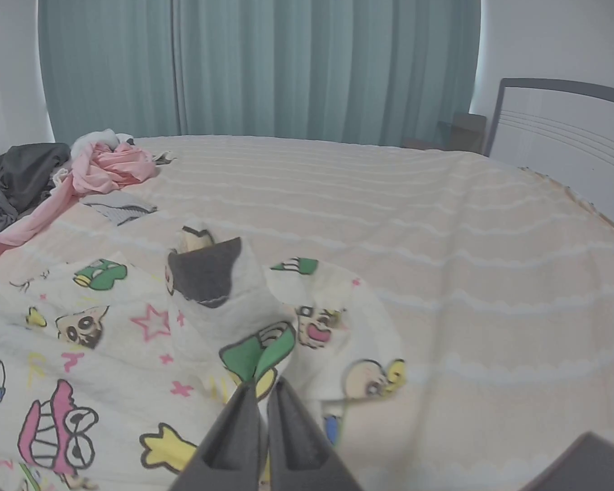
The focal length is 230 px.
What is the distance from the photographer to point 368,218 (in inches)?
14.05

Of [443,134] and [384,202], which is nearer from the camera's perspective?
[384,202]

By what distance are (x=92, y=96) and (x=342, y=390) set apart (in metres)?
2.27

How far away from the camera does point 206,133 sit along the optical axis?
132.6 cm

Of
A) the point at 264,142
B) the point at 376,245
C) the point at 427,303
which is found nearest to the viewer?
the point at 427,303

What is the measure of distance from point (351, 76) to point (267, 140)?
25.11 inches

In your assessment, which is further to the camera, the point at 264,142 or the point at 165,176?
the point at 264,142

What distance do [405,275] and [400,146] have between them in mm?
1368

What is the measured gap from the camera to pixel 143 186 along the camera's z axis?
417 millimetres

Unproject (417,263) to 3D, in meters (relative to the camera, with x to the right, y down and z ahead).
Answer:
(0.129, 0.019, 0.266)

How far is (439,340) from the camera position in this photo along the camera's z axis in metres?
0.18

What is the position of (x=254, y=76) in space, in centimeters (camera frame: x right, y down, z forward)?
(-25.5, -96.1, 113.8)

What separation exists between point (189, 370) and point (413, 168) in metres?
0.68

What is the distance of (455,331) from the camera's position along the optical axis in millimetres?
185

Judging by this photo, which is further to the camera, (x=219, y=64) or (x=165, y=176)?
(x=219, y=64)

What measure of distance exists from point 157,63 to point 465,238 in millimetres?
1787

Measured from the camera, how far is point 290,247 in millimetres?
269

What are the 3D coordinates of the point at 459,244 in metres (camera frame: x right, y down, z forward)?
(0.209, -0.003, 0.301)

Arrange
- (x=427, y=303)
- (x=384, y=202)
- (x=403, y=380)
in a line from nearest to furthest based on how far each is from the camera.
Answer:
(x=403, y=380) → (x=427, y=303) → (x=384, y=202)

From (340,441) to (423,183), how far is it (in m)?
0.53

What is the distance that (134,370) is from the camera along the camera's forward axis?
10.3cm

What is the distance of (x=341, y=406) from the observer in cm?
12.2

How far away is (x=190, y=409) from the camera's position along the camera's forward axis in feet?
0.31
